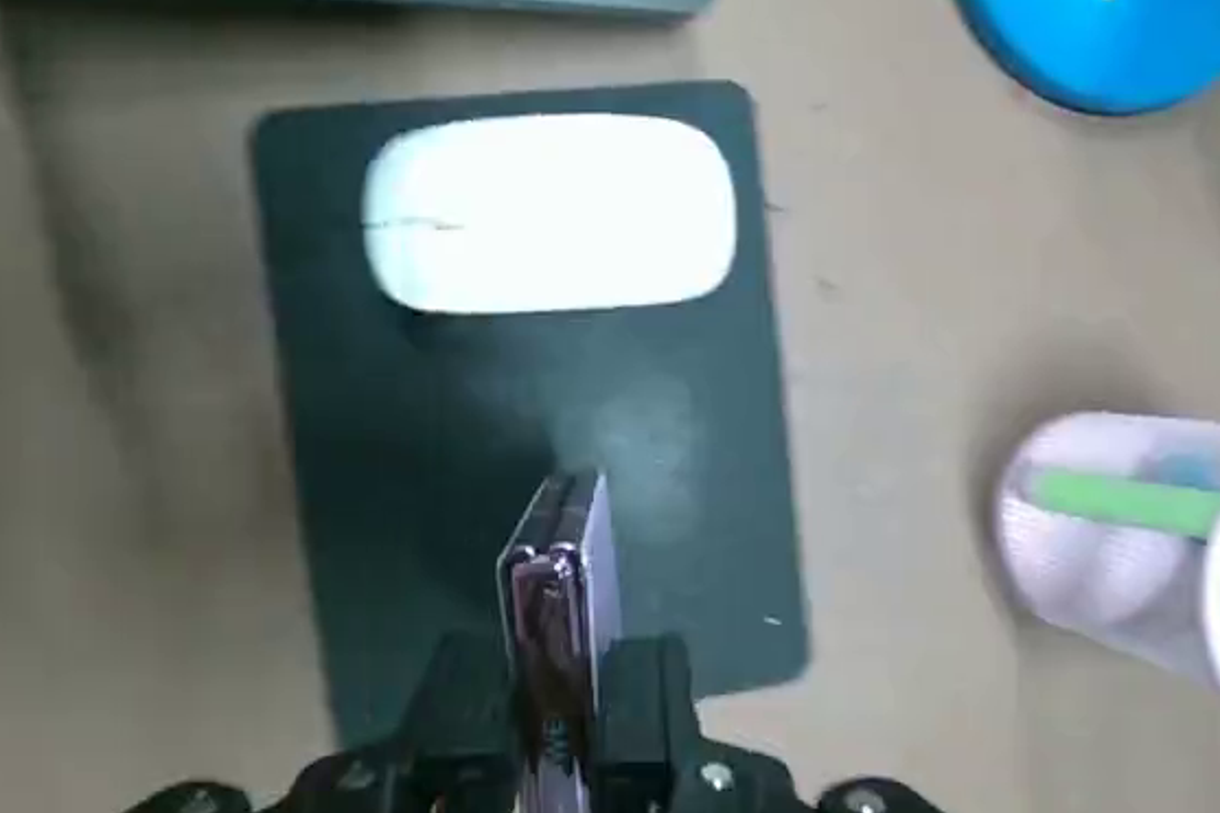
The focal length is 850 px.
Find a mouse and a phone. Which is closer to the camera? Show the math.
Mouse: pixel (553, 213), depth ≈ 24.9 cm
Phone: pixel (561, 575), depth ≈ 12.9 cm
Compare the depths: 12.9 < 24.9
Answer: phone
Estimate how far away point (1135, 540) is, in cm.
25.9
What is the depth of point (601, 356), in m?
0.280
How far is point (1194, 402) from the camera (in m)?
0.321
